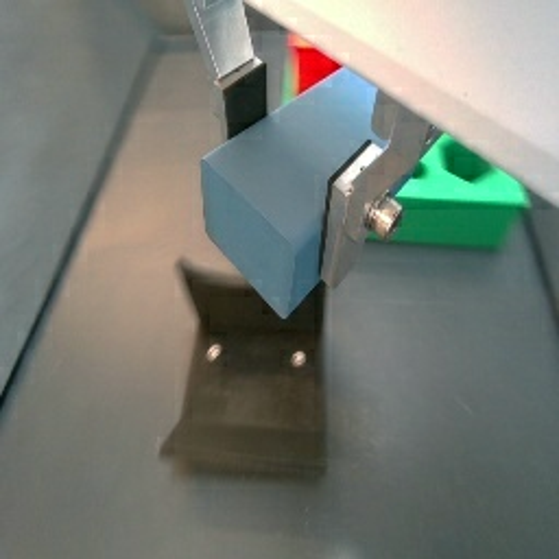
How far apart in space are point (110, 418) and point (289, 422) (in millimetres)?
157

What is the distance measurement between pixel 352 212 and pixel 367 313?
228 millimetres

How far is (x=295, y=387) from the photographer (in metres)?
0.291

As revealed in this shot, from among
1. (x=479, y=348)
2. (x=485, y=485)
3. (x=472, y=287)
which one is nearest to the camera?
(x=485, y=485)

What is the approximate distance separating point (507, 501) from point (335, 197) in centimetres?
25.2

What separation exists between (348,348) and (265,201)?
0.703ft

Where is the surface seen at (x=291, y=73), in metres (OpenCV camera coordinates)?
(0.027, -0.230, 0.504)

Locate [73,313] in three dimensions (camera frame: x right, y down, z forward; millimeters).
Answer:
(-206, 26, 348)

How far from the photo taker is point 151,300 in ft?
1.142

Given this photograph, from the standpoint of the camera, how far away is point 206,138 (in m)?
0.454

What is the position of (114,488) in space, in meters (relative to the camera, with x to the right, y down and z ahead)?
(-0.128, 0.126, 0.272)

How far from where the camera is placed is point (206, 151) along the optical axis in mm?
442

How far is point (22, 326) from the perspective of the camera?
1.082 feet

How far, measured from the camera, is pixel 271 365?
30.1cm

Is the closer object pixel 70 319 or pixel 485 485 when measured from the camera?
pixel 485 485

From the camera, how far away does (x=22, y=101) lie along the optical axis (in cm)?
39.5

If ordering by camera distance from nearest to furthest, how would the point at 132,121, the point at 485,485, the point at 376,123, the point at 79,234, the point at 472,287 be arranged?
the point at 376,123, the point at 485,485, the point at 472,287, the point at 79,234, the point at 132,121

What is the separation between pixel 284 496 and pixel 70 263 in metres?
0.297

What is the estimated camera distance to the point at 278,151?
134mm

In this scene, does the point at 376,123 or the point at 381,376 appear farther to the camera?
the point at 381,376

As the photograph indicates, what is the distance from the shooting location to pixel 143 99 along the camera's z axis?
19.83 inches

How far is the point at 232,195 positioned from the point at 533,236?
0.355 m

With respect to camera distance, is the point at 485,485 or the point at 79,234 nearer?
the point at 485,485
